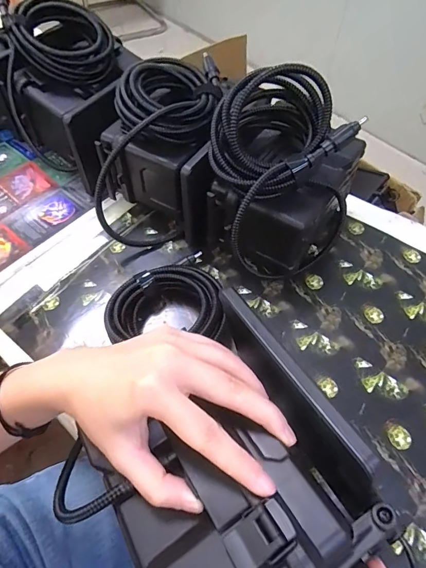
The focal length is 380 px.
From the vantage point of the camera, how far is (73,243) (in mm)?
479

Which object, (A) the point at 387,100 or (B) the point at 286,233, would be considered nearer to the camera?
(B) the point at 286,233

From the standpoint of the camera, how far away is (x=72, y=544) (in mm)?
401

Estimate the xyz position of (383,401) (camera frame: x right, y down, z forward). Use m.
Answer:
(0.160, 0.111, 0.362)

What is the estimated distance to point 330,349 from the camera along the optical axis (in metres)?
0.394

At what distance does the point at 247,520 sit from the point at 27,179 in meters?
0.502

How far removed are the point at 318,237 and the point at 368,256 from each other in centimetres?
6.4

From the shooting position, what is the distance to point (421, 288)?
43.5cm

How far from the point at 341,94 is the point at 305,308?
1609 millimetres

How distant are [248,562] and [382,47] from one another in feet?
6.162

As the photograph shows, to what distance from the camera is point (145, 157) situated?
0.423m

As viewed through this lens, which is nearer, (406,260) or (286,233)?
(286,233)

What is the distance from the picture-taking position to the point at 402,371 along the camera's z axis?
0.378 metres

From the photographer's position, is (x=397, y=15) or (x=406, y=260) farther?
(x=397, y=15)

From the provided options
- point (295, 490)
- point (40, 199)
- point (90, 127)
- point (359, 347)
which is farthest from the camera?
point (40, 199)

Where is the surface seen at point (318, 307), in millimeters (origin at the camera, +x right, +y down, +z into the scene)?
(116, 26, 424)

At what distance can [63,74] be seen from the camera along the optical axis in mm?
479

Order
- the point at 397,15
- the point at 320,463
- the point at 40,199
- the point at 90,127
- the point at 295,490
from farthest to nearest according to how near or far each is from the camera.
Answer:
the point at 397,15 > the point at 40,199 > the point at 90,127 > the point at 320,463 > the point at 295,490

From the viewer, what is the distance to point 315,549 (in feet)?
0.640

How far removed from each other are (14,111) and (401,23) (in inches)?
63.53

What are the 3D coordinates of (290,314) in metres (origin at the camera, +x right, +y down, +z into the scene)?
(0.085, 0.033, 0.421)

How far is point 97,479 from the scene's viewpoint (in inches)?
17.23

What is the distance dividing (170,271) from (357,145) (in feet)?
0.813
